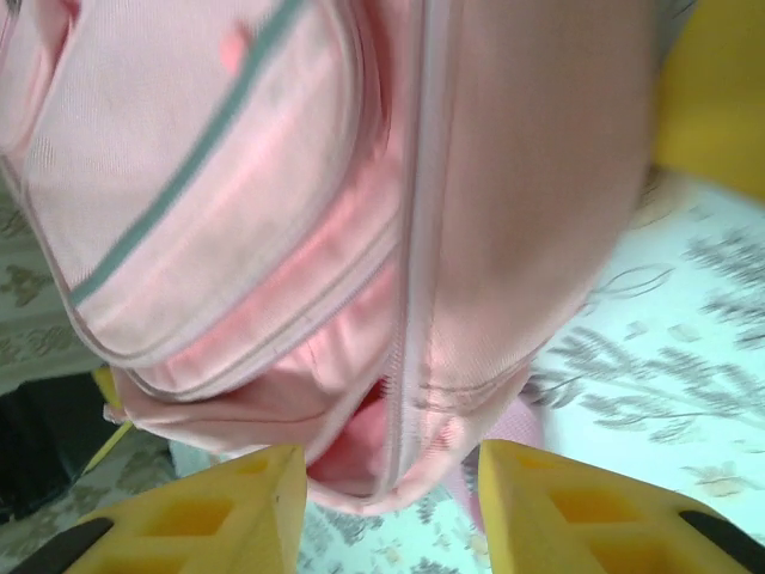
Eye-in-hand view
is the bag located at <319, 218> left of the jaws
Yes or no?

Yes.

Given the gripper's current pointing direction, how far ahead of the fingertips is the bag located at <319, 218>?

Counting only the direction the gripper points, the bag located at <319, 218> is ahead of the jaw tips by 90 mm.

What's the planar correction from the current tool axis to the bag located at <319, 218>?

To center the bag located at <319, 218> on the tool axis, the gripper moves 24 mm to the left and 24 mm up.

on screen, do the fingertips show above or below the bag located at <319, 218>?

In the shot, the fingertips are below the bag located at <319, 218>.

